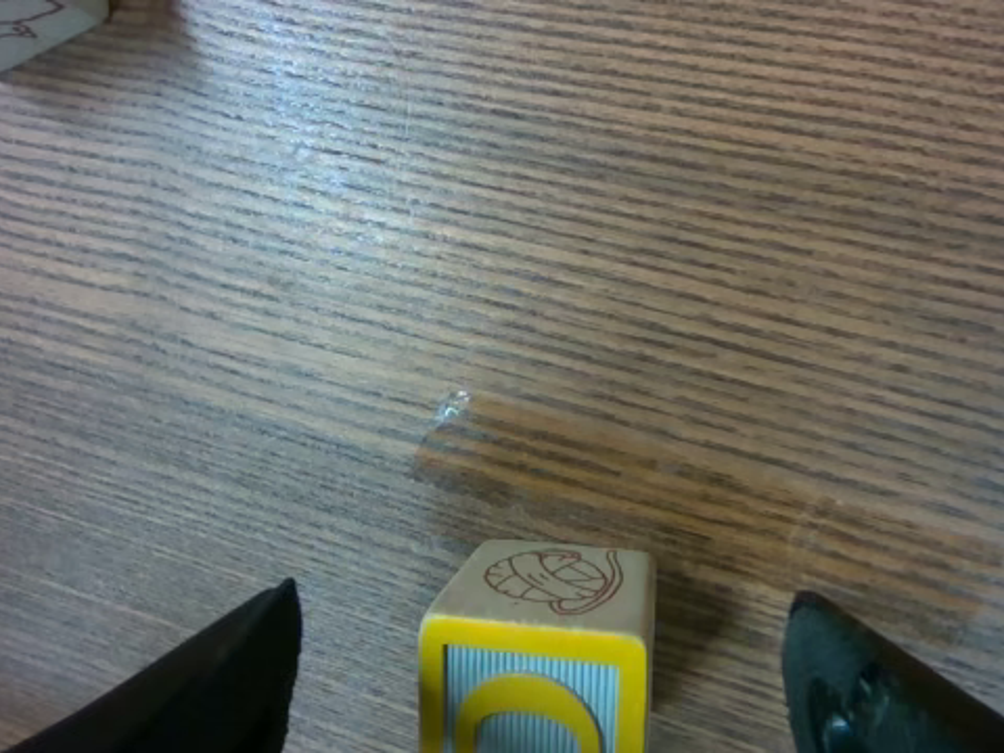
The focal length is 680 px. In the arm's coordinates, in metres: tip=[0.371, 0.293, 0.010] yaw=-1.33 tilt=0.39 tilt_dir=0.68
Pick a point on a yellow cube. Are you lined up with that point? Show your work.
Yellow cube: at (536, 636)
Spot straight below the gripper: (540, 623)
Offset right in the image: about 0.001 m
Offset up in the image: about 0.004 m
Image right, in the arm's axes = (cos(yaw), sin(yaw)) = (cos(-1.33), sin(-1.33)) = (0.238, -0.971)
Image up, in the arm's axes = (-sin(yaw), cos(yaw)) = (0.971, 0.238)
Move = offset right * image right + offset up * image up = 0.001 * (0.238, -0.971) + 0.004 * (0.971, 0.238) = (0.004, 0.000) m
Target = tip + move = (0.371, 0.293) + (0.004, 0.000) = (0.375, 0.293) m
Distance to move = sqrt(0.004^2 + 0.000^2) = 0.004 m
Lined up (within 0.02 m)? 0.004 < 0.02, so yes
